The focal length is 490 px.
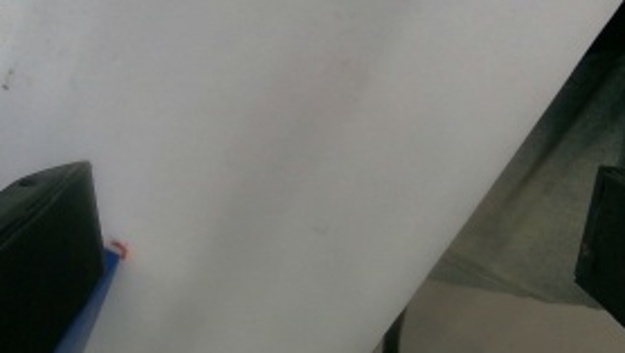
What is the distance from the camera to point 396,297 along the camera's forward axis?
0.838 feet

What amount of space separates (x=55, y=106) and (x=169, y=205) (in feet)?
0.228

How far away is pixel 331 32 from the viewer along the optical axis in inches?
8.13

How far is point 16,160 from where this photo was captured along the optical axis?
0.745 ft

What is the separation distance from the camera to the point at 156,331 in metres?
0.263

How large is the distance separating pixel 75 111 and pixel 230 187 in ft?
0.260

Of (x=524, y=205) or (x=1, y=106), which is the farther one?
(x=524, y=205)

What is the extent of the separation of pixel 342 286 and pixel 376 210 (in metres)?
0.046

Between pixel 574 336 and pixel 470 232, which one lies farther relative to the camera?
pixel 574 336

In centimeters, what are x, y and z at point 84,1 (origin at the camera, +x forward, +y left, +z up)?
(20.1, 9.7, 7.5)

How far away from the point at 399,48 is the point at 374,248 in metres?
0.097

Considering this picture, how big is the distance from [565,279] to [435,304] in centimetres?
68.3

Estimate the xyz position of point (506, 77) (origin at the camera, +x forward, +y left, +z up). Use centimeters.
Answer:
(21.4, -8.4, 4.3)

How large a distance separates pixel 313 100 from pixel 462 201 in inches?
3.38

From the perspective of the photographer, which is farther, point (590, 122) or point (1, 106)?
point (590, 122)

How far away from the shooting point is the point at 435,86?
215 mm

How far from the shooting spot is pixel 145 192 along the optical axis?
233mm

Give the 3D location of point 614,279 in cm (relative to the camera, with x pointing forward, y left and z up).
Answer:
(8.6, -5.2, -1.8)

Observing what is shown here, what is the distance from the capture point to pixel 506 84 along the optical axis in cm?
21.5

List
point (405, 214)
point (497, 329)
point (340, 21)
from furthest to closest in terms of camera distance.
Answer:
point (497, 329) > point (405, 214) > point (340, 21)

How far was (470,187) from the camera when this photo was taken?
233mm

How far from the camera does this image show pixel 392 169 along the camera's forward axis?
0.753 ft

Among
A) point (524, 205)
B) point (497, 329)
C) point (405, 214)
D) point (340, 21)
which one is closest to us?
point (340, 21)
